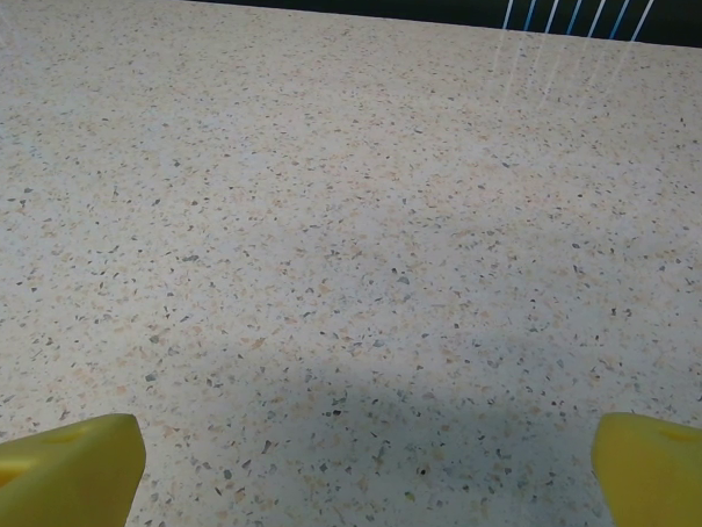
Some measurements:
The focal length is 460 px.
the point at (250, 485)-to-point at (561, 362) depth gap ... 3.0cm
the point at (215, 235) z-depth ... 22.7cm
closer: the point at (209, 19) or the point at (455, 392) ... The point at (455, 392)
